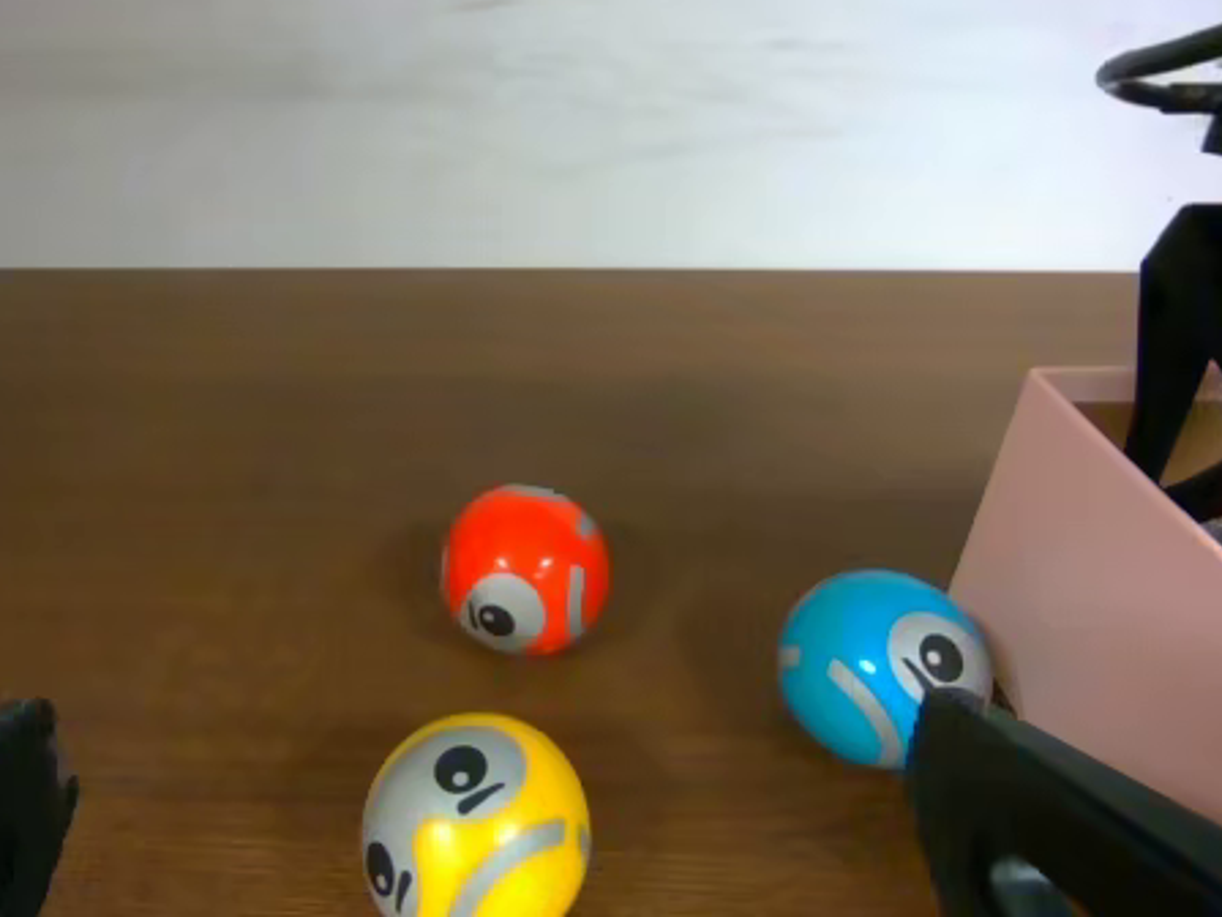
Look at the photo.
To grasp the red ball near <527, 558>, the gripper must open about 55 millimetres.
Of the two, the yellow ball near <478, 811> and the red ball near <527, 558>, the one nearest the camera is the yellow ball.
